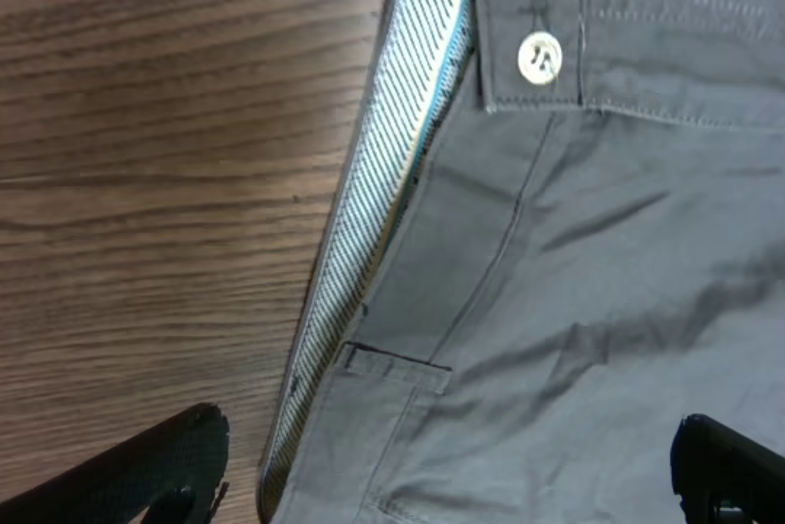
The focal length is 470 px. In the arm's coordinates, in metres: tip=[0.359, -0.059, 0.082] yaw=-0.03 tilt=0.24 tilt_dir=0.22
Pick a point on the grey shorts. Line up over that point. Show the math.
Grey shorts: at (647, 271)
Spot straight below the gripper: (398, 272)
Error right in the image ≈ 0.100 m
Error up in the image ≈ -0.008 m
Image right, in the arm's axes = (cos(yaw), sin(yaw)) = (cos(-0.03), sin(-0.03)) = (1.000, -0.030)
Image up, in the arm's axes = (-sin(yaw), cos(yaw)) = (0.030, 1.000)
Move = error right × image right + error up × image up = 0.100 × (1.000, -0.030) + (-0.008) × (0.030, 1.000) = (0.100, -0.011) m
Target = tip + move = (0.359, -0.059) + (0.100, -0.011) = (0.459, -0.070) m
Length of the move = √(0.100² + (-0.011)²) = 0.101 m
Lined up already (within 0.02 m)? 0.101 ≥ 0.02, so no
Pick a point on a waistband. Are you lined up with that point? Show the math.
Waistband: at (777, 66)
Spot straight below the gripper: (398, 272)
Error right in the image ≈ 0.143 m
Error up in the image ≈ 0.070 m
Image right, in the arm's axes = (cos(yaw), sin(yaw)) = (cos(-0.03), sin(-0.03)) = (1.000, -0.030)
Image up, in the arm's axes = (-sin(yaw), cos(yaw)) = (0.030, 1.000)
Move = error right × image right + error up × image up = 0.143 × (1.000, -0.030) + 0.070 × (0.030, 1.000) = (0.145, 0.066) m
Target = tip + move = (0.359, -0.059) + (0.145, 0.066) = (0.504, 0.007) m
Length of the move = √(0.145² + 0.066²) = 0.159 m
Lined up (within 0.02 m)? 0.159 ≥ 0.02, so no
